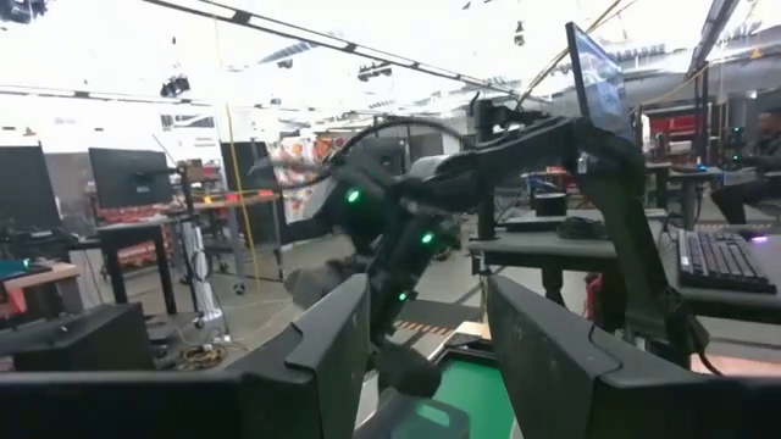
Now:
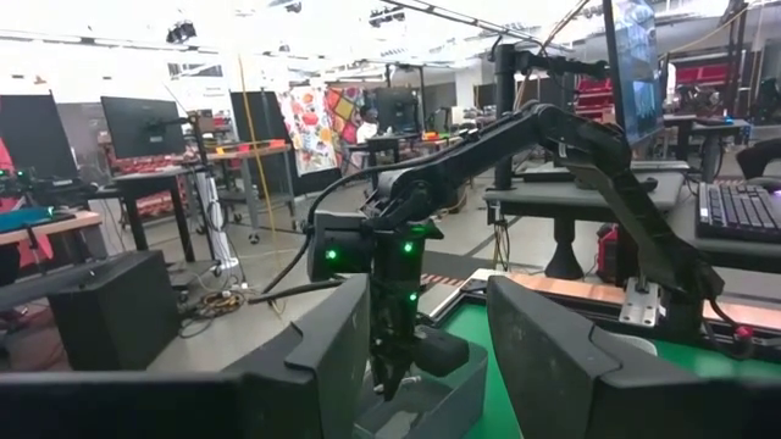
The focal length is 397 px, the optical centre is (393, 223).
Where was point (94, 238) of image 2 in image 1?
[70, 291]
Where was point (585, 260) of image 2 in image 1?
[573, 307]
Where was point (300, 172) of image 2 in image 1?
[289, 220]
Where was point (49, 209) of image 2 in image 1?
[25, 261]
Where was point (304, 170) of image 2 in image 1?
[293, 218]
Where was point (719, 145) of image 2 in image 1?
[696, 191]
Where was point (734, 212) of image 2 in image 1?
[713, 261]
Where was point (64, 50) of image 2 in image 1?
[58, 103]
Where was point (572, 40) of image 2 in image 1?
[551, 93]
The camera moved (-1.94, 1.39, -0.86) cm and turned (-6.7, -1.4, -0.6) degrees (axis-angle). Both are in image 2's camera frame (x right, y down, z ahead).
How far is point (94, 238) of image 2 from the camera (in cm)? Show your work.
Same point in image 1: (70, 291)
Lens distortion: small
Without the rotation = (70, 291) rotated by (6.7, 1.4, 0.6) degrees = (89, 240)
Parallax in x = 89 - 94 = -5 px, too small to triangulate
Estimated depth ≈ 241.9 cm
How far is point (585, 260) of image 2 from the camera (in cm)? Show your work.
Same point in image 1: (573, 307)
Lens distortion: small
Without the rotation = (573, 307) rotated by (6.7, 1.4, 0.6) degrees = (581, 262)
Parallax in x = 581 - 585 = -4 px, too small to triangulate
Estimated depth ≈ 295.0 cm
